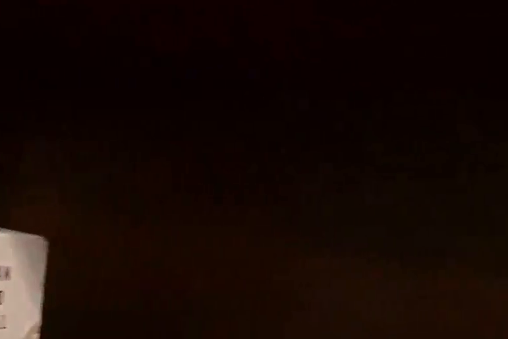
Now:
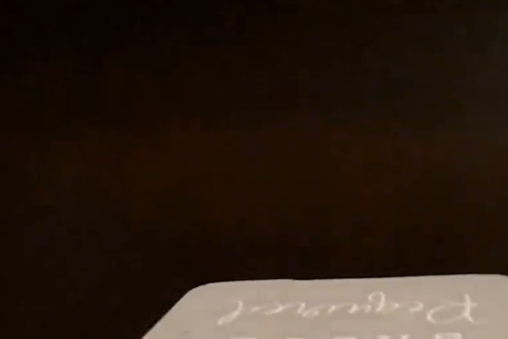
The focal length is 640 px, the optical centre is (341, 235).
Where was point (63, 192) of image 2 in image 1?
[370, 307]
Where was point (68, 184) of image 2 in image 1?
[375, 302]
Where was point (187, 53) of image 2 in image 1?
[495, 216]
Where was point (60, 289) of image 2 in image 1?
out of view
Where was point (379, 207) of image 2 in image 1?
out of view
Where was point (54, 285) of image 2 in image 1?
out of view
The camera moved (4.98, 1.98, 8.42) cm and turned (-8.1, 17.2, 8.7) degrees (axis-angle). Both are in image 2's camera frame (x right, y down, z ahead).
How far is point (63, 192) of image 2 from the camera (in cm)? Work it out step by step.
Match in image 1: (370, 307)
Lens distortion: too large to triangulate
Depth by eye ≈ 37.6 cm
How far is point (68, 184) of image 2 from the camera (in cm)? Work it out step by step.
Match in image 1: (375, 302)
Lens distortion: too large to triangulate
Depth by eye ≈ 37.5 cm
